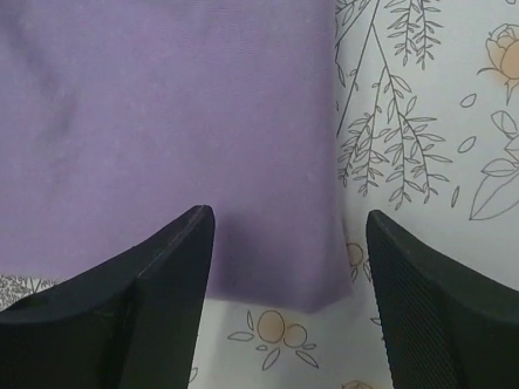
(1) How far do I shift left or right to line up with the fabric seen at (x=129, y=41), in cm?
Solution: left by 6.3 centimetres
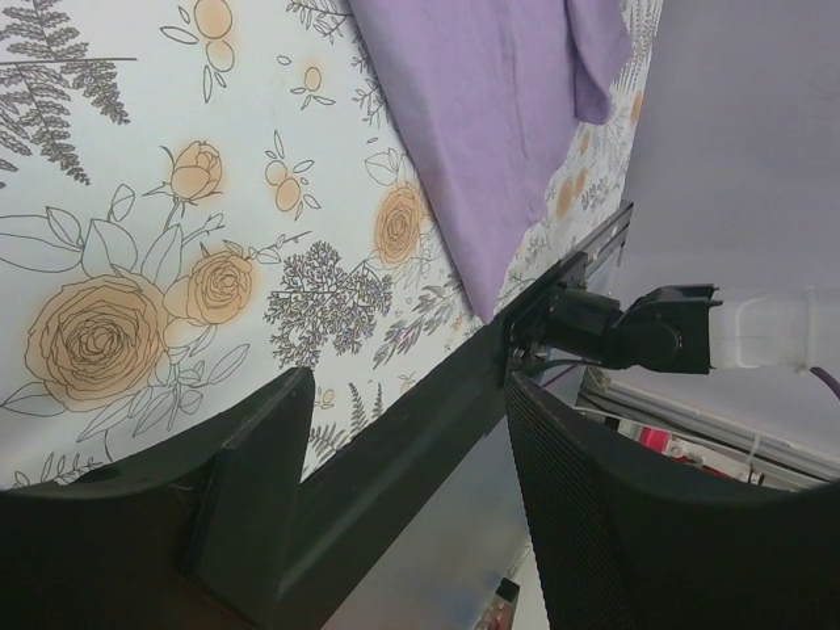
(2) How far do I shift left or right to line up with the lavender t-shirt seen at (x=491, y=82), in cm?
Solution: right by 4.6 centimetres
